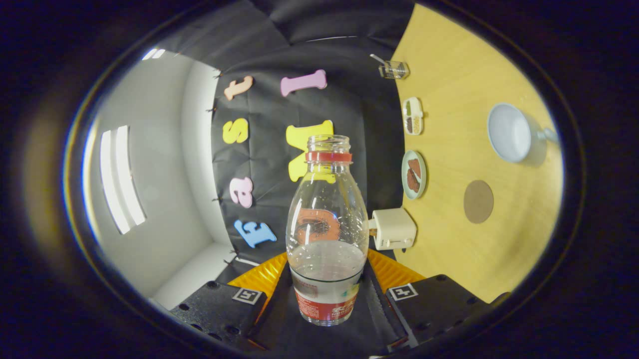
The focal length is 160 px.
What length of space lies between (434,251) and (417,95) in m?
0.629

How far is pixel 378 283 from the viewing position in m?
0.080

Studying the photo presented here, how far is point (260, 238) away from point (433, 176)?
4.042 feet

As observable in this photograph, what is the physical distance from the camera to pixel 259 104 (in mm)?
885

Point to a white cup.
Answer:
(509,131)

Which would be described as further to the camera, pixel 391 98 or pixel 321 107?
pixel 321 107

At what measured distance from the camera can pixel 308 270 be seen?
0.093 m

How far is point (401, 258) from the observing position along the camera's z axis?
815 mm

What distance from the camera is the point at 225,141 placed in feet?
3.402

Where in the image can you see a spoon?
[377,59]

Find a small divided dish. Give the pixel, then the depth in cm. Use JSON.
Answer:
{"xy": [412, 116], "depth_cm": 52.2}

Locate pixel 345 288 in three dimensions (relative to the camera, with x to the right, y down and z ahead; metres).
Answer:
(0.015, 0.084, 0.094)

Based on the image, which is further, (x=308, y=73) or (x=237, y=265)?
(x=237, y=265)

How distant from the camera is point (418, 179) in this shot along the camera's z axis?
21.71 inches

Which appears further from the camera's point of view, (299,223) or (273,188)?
(273,188)

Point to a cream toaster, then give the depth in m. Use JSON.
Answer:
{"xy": [394, 229], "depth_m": 0.543}

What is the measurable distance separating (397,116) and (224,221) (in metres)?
1.586

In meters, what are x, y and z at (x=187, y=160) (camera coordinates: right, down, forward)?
(-1.461, -0.314, 1.270)

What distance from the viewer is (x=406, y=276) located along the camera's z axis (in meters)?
0.082

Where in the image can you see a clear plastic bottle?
(327, 214)

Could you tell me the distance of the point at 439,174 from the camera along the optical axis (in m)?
0.411

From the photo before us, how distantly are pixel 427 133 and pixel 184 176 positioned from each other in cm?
201.7

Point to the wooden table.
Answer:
(464, 260)
